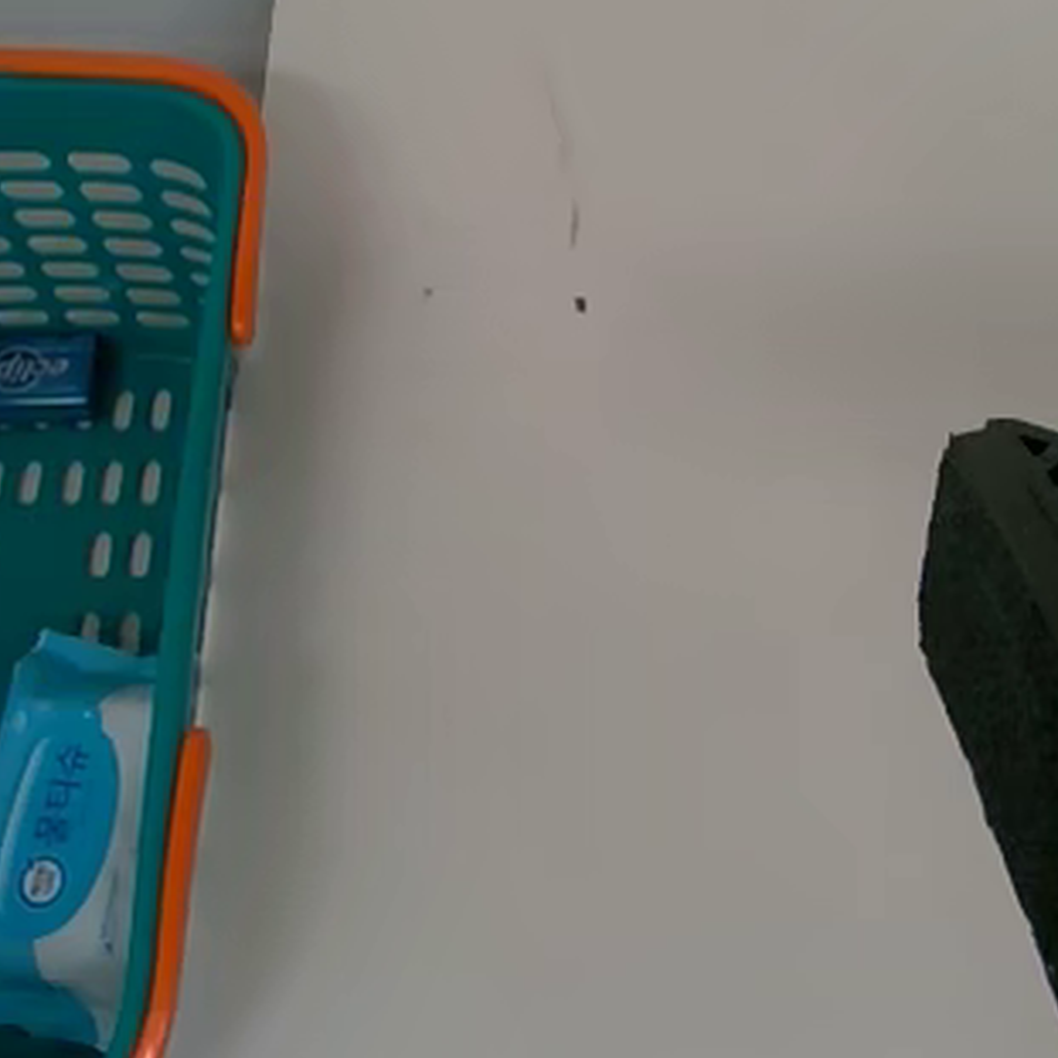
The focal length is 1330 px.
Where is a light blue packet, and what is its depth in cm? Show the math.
Position in the image: (28, 950)
Opposite edges: (20, 1026), (59, 633)
Span in the image = √((59 − 20)² + (1026 − 633)²) = 395 px
Physical span ≈ 14.5 cm
Depth = focal length × physical span / span in the image = 1330 × 14.5 / 395 = 48.8 cm
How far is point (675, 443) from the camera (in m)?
0.474
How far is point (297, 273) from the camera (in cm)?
50.4
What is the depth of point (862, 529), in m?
0.460
